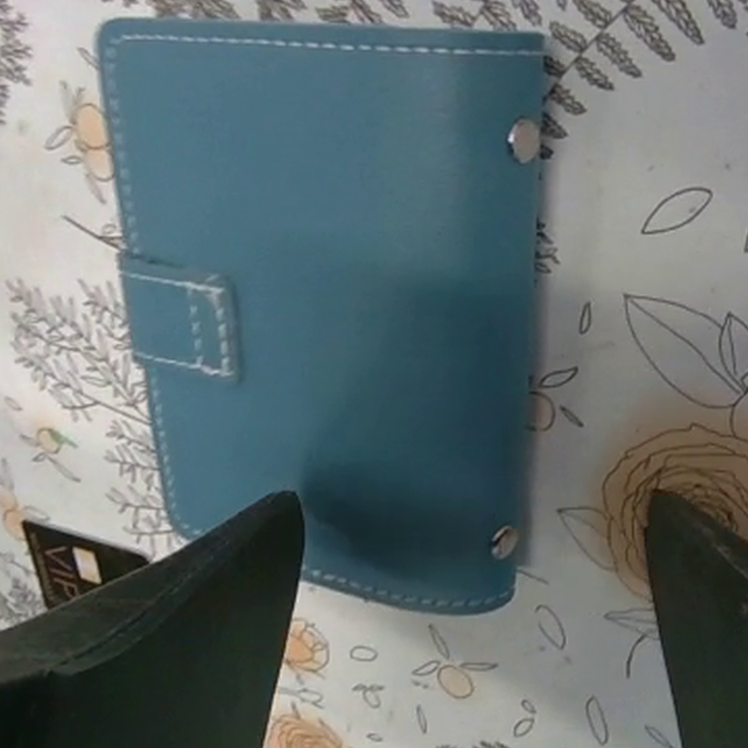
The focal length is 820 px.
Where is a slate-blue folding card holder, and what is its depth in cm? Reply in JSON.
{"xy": [328, 197], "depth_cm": 13.1}
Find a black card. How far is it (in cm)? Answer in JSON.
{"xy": [75, 562], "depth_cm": 24.2}
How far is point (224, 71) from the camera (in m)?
0.130
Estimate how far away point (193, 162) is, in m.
0.138
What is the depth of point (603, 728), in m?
0.178
